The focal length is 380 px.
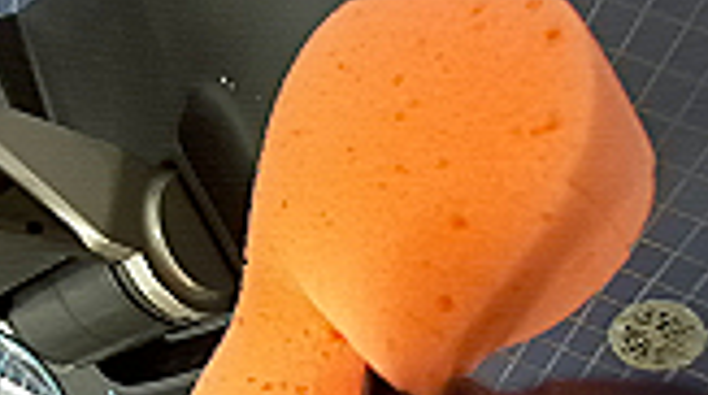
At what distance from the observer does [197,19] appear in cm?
30.2

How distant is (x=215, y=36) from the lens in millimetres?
300

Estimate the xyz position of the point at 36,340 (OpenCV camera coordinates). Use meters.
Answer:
(-0.236, 0.107, 0.271)

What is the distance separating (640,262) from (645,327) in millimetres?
108

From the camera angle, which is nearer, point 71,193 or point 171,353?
point 71,193

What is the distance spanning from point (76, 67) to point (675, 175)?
69.7 cm

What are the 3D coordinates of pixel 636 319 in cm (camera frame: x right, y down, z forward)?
(40.6, 17.5, 55.3)

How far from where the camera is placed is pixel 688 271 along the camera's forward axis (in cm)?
52.4

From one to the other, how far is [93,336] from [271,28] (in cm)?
26.2

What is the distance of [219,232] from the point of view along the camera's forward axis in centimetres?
27.7

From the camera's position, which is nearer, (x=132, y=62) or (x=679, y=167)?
(x=132, y=62)

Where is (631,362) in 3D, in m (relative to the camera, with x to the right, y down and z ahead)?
(0.415, 0.247, 0.574)

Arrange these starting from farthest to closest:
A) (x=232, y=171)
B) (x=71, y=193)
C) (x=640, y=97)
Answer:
1. (x=640, y=97)
2. (x=232, y=171)
3. (x=71, y=193)

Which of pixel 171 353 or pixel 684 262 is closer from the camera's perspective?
pixel 171 353

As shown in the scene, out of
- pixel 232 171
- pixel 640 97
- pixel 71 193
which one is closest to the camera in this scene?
pixel 71 193

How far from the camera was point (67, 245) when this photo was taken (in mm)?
212

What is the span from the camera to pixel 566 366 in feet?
1.95

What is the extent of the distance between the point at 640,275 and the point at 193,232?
0.58m

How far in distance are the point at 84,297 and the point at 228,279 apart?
0.10 m

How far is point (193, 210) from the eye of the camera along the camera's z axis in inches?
10.62

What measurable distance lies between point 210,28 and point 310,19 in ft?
0.28

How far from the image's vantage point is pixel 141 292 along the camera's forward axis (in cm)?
24.3

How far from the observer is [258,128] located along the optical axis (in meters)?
0.30
